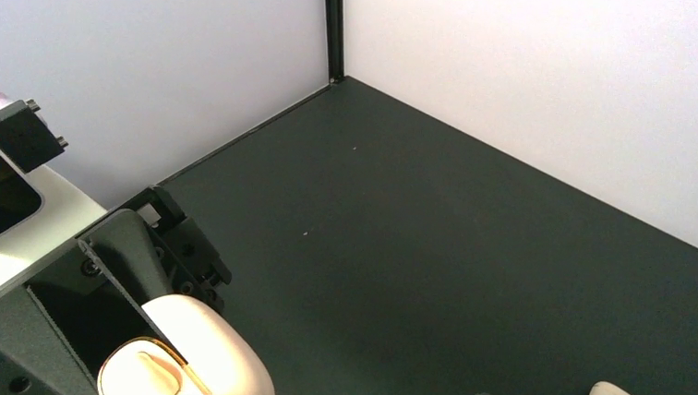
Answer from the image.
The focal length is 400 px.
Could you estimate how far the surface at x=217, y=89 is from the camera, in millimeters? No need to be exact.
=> roughly 781 mm
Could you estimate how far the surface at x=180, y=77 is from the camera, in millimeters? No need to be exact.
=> roughly 709 mm
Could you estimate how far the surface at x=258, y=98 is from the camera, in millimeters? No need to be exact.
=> roughly 874 mm
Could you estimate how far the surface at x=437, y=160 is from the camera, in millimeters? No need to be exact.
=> roughly 768 mm
